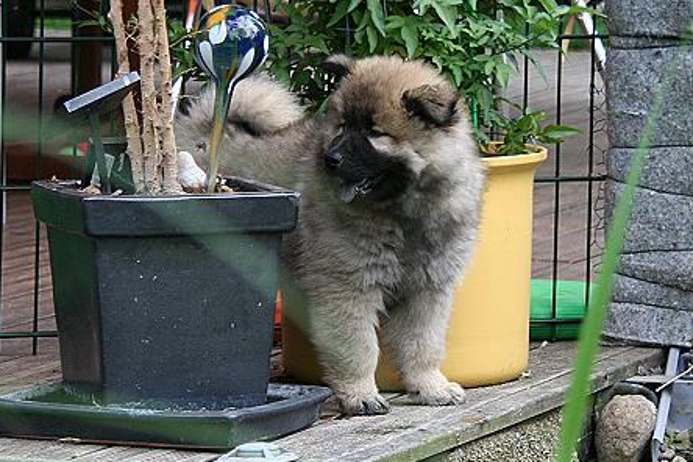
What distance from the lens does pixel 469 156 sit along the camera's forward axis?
11.8 feet

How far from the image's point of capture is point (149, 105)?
3187 mm

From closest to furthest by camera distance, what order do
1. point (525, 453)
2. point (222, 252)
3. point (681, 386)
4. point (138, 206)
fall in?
point (222, 252), point (138, 206), point (525, 453), point (681, 386)

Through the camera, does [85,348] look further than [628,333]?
No

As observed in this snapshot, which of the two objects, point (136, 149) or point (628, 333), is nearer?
point (136, 149)

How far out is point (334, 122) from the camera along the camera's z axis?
11.4 feet

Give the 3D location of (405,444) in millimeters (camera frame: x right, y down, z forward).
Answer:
(125, 454, 3259)

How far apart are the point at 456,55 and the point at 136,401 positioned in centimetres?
135

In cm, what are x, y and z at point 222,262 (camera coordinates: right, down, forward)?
(-26, 7, 316)

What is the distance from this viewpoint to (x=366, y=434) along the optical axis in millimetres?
3349

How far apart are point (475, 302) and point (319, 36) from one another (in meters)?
0.81

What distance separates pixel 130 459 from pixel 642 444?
1.78 metres

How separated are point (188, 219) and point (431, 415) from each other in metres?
0.87

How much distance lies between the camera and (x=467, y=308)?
3898mm

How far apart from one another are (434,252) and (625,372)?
3.50 ft

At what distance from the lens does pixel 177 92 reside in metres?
3.89

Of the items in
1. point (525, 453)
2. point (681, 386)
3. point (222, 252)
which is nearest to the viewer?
point (222, 252)

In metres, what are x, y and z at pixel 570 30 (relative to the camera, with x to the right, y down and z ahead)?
(0.96, -0.86, 6.59)

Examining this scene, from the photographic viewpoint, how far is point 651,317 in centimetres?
458

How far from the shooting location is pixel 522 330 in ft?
13.2

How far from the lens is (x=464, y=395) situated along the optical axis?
3.78 m

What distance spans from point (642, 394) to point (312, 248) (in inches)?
51.4

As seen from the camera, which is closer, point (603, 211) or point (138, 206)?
point (138, 206)
